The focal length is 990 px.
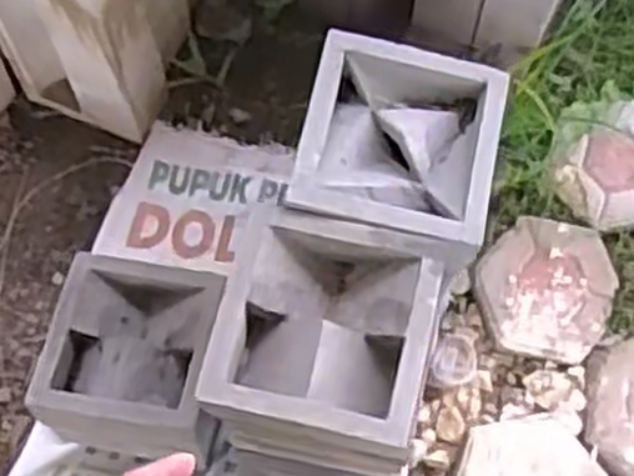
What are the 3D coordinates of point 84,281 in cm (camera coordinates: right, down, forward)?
(-28.6, 5.1, 127.4)

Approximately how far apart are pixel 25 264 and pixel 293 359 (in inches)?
25.69

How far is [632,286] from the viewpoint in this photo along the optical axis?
1.384 m

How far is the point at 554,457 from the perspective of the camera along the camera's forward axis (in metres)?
1.336

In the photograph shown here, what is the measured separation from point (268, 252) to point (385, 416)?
0.192 metres

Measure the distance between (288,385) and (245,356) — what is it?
0.207 feet

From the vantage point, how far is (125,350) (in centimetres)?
125.9

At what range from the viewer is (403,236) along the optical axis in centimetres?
97.2

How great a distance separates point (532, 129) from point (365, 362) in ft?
1.945

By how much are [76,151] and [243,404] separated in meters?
0.716

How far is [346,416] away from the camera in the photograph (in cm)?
93.7

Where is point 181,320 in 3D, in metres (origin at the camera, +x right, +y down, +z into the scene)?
(-0.170, 0.102, 1.307)

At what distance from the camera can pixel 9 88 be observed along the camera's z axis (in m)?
1.487

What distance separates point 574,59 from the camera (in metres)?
1.447

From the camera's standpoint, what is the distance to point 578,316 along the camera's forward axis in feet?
4.559

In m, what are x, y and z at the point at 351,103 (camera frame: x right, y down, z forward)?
(0.038, -0.144, 1.047)

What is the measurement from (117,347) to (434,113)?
0.504 m

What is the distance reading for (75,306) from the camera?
49.62 inches
